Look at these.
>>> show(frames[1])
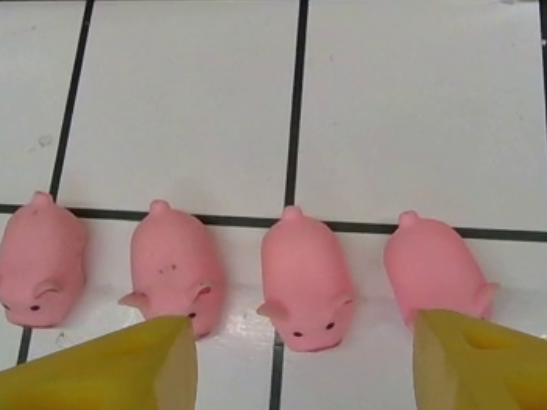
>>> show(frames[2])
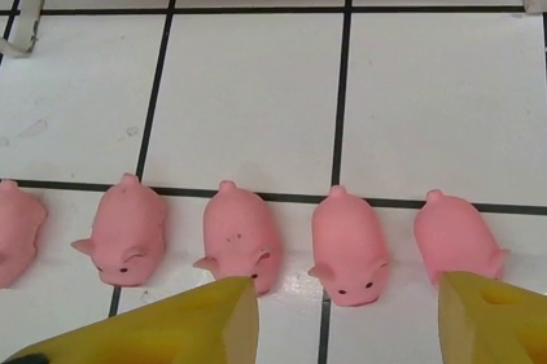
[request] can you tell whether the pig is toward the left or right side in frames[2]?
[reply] left
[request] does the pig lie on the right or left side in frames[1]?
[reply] left
